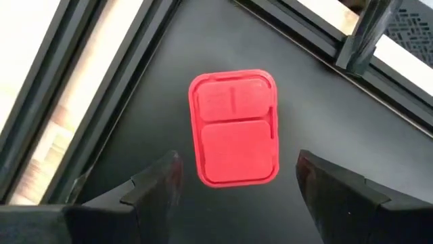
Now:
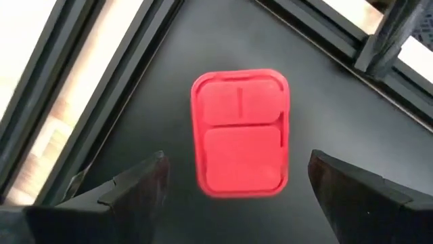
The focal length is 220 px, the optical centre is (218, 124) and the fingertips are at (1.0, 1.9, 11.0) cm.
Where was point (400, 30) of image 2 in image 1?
[373, 31]
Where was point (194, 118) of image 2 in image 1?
[192, 115]
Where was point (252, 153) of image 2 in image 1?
[246, 145]
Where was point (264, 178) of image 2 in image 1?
[257, 168]
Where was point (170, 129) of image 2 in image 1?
[168, 129]
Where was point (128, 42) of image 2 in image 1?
[129, 42]
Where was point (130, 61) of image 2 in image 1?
[129, 63]
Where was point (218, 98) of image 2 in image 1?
[213, 97]
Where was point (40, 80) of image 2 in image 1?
[42, 87]
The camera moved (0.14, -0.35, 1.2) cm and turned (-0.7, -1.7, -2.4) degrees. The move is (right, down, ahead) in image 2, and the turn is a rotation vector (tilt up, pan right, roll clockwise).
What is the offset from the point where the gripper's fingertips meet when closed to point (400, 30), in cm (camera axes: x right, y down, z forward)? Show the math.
Same point in image 1: (373, 31)
Lens distortion: small
Corrected for the turn = (373, 31) rotated by (0.7, 1.7, 2.4) degrees = (388, 33)
Parallax in x = 388 - 400 = -12 px
Pixels from centre = 388 - 218 = 170 px
Depth = (focal length × move right - pixels from centre × move ahead) / parallax = (220 × 0.14 - 170 × 1.2) / (-12) = (30.8 - 204) / (-12) = -173.2 / (-12) = 14.4 cm
Right of the camera ≈ 12.1 cm
Down from the camera ≈ -6.2 cm
From the fingertips = (right, down, depth) - fingertips = (12.1, -6.2, 14.4) - (1.0, 1.9, 11.0) = (11.1, -8.1, 3.4) cm
Between the fingers? no
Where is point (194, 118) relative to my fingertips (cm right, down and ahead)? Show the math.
Same point in image 1: (192, 115)
Lens distortion: small
Corrected for the turn = (192, 115) rotated by (0.7, 1.7, 2.4) degrees = (199, 111)
Parallax in y = 111 - 118 = -7 px, too small to triangulate
Depth by eye ≈ 10.5 cm
Right of the camera = (x - centre x) × depth / focal length = (194 - 218) × 10.5 / 220 = -1.1 cm
Down from the camera = (y - centre y) × depth / focal length = (118 - 124) × 10.5 / 220 = -0.3 cm
From the fingertips = (right, down, depth) - fingertips = (-1.1, -0.3, 10.5) - (1.0, 1.9, 11.0) = (-2.1, -2.2, -0.5) cm
Between the fingers? no
